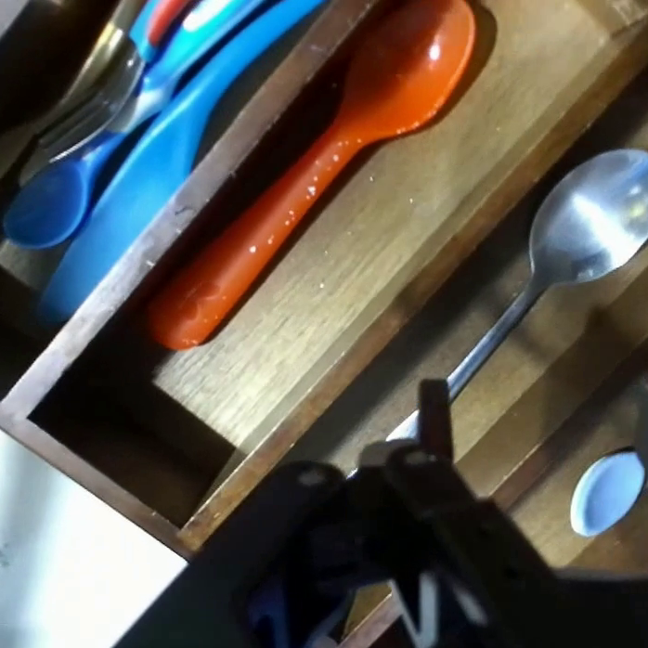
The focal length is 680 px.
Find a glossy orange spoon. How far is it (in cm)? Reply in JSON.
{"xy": [402, 84], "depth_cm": 23.4}
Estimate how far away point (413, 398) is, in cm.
27.2
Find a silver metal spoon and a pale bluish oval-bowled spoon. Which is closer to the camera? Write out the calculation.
Silver metal spoon: at (597, 215), depth ≈ 25.3 cm
Pale bluish oval-bowled spoon: at (609, 492), depth ≈ 28.2 cm
Compare the depths: 25.3 < 28.2
Closer: silver metal spoon
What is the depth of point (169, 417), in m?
0.26
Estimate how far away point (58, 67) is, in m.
0.22
